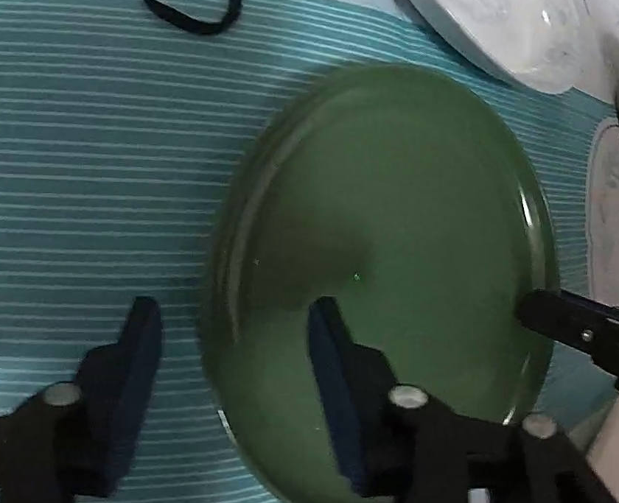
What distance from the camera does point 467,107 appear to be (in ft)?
0.536

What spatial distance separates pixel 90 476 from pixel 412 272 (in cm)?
11.7

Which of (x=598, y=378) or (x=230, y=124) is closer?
(x=230, y=124)

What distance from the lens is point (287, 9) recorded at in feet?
0.452

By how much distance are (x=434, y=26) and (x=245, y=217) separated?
11.9 centimetres

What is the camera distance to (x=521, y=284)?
0.604ft

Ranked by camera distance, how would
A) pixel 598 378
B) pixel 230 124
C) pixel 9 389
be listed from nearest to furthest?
pixel 9 389 < pixel 230 124 < pixel 598 378

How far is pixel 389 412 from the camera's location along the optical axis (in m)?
0.079

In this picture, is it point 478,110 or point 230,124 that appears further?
point 478,110

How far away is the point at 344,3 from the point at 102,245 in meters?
0.121

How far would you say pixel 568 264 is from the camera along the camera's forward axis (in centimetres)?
21.0

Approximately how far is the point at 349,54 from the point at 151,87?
2.83 inches

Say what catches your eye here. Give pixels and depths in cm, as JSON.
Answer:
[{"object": "green plate", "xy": [379, 228], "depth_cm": 14.6}]

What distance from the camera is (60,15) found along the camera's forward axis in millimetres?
102

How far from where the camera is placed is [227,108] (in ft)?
0.412

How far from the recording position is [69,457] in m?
0.063

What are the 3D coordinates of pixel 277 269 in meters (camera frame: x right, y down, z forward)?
(-0.009, 0.005, 0.128)

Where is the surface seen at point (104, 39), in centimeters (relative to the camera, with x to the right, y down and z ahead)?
(-5.7, -6.0, 10.9)
